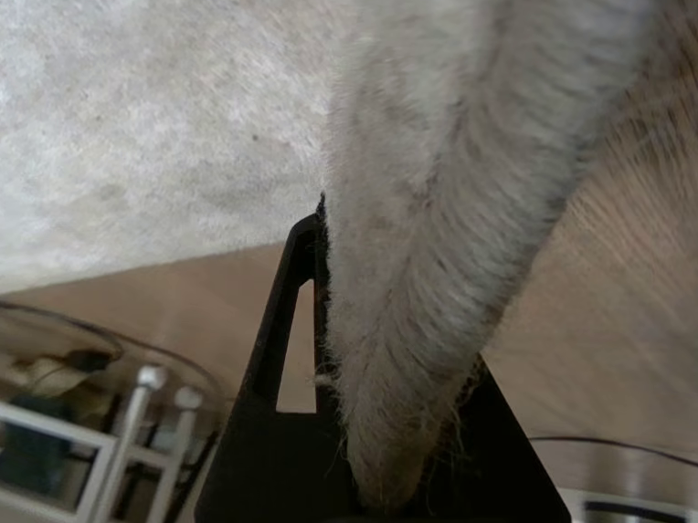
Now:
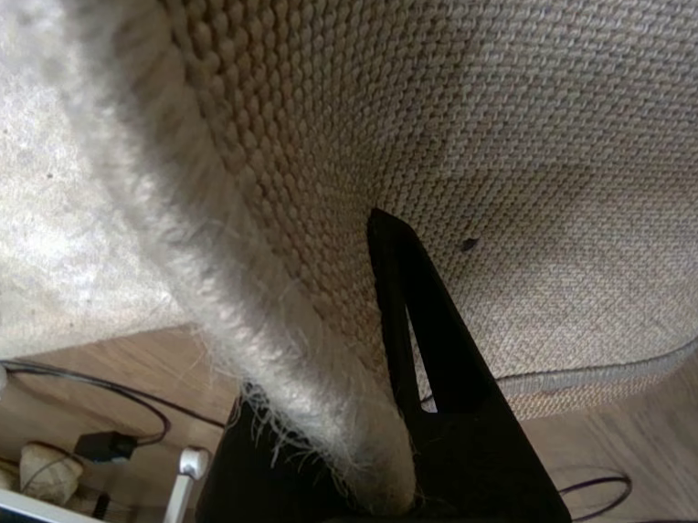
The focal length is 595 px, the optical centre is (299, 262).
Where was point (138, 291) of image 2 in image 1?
[26, 258]
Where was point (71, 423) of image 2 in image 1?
[59, 342]
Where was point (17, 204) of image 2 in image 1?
out of view
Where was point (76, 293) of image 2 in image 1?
out of view
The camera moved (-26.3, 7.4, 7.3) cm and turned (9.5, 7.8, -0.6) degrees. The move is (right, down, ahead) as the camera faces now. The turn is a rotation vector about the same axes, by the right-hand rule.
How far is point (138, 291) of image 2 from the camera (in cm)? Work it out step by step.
In image 1: (26, 258)
Lens distortion: small
Without the rotation = (26, 258) rotated by (-9.5, -7.8, 0.6) degrees = (-84, 358)
Shift in x = -84 - 138 = -222 px
Pixels from centre = -84 - 299 = -383 px
Depth = (focal length * move right - pixels from centre * move ahead) / shift = (595 * (-26.3) - (-383) * 7.3) / (-222) = (-15648.5 - (-2795.9)) / (-222) = -12852.6 / (-222) = 57.9 cm
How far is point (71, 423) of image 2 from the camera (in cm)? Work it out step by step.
In image 1: (59, 342)
Lens distortion: small
Without the rotation = (59, 342) rotated by (-9.5, -7.8, 0.6) degrees = (-55, 452)
Shift in x = -55 - 71 = -126 px
Pixels from centre = -55 - 299 = -354 px
Depth = (focal length * move right - pixels from centre * move ahead) / shift = (595 * (-26.3) - (-354) * 7.3) / (-126) = (-15648.5 - (-2584.2)) / (-126) = -13064.3 / (-126) = 103.7 cm
